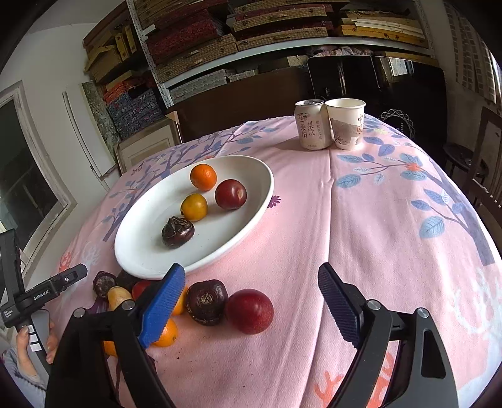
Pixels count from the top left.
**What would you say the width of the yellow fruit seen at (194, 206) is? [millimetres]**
36mm

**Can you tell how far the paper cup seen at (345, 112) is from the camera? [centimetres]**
25.2cm

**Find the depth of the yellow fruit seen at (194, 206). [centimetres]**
24.4cm

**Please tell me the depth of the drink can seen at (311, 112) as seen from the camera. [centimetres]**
29.1cm

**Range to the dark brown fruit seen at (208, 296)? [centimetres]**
16.0cm

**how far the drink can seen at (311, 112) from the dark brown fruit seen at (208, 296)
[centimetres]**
31.5cm

